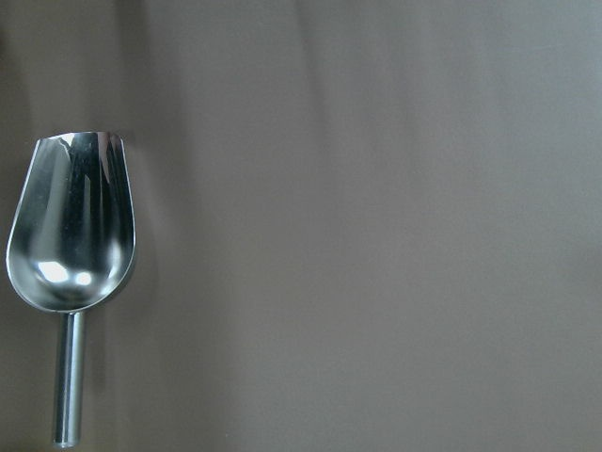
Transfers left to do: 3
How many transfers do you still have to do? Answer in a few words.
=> 3 transfers
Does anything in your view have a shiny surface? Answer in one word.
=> Yes
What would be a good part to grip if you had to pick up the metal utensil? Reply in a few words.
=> Its straight, narrow handle
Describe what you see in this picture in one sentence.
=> A shiny metal scoop lies on the left side of a plain grey-brown surface, with its handle pointing toward the bottom of the picture.
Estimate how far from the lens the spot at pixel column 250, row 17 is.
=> 36.8 centimetres
